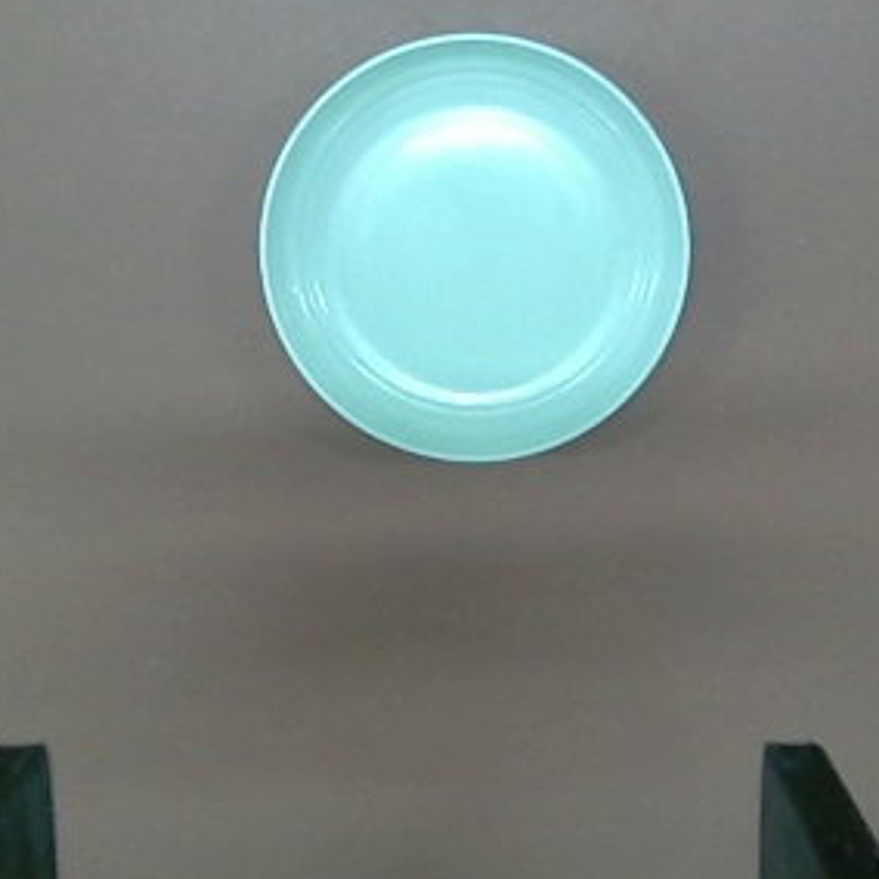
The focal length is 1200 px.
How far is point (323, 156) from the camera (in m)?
0.556
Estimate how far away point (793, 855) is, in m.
0.135
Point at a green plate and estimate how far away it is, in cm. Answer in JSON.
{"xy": [471, 249], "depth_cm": 57.1}
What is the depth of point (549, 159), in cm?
56.5
